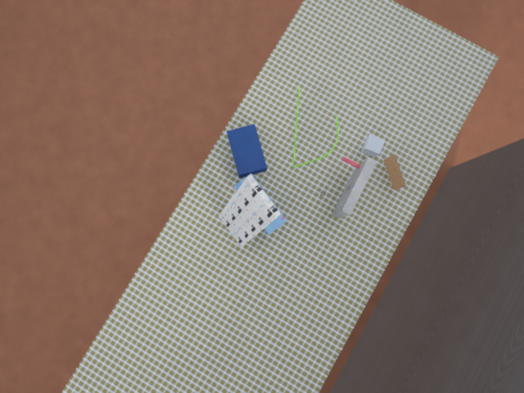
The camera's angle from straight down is 7°.
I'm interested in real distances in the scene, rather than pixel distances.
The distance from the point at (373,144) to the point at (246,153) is 330 mm.
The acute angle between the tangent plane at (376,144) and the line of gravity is 90°.
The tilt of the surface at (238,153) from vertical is 90°.
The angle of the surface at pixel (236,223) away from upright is 25°.
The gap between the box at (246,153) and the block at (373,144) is 259 mm.
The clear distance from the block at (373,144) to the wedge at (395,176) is 23 mm.
